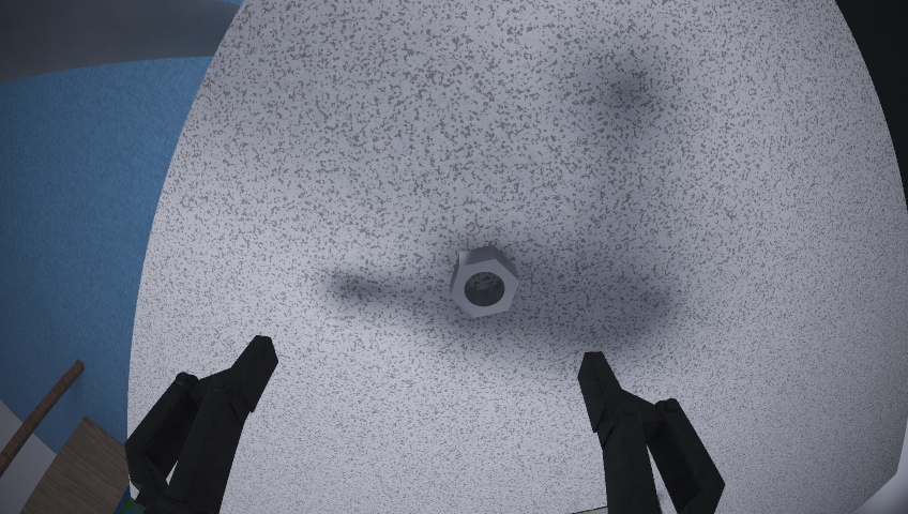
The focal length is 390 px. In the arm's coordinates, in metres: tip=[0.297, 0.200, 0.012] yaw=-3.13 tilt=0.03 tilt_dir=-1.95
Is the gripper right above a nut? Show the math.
Nut: pixel (486, 297)
Where the gripper would land: (432, 282)
Error right in the picture ≈ 0.024 m
Error up in the picture ≈ -0.003 m
Picture right, in the arm's axes = (cos(yaw), sin(yaw)) = (cos(-3.13), sin(-3.13)) = (-1.000, -0.012)
Picture up, in the arm's axes = (-sin(yaw), cos(yaw)) = (0.012, -1.000)
Move = error right × picture right + error up × picture up = 0.024 × (-1.000, -0.012) + (-0.003) × (0.012, -1.000) = (-0.024, 0.003) m
Target = tip + move = (0.297, 0.200) + (-0.024, 0.003) = (0.273, 0.203) m
Distance to move = √((-0.024)² + 0.003²) = 0.024 m
Lined up (within 0.02 m)? 0.024 ≥ 0.02, so no
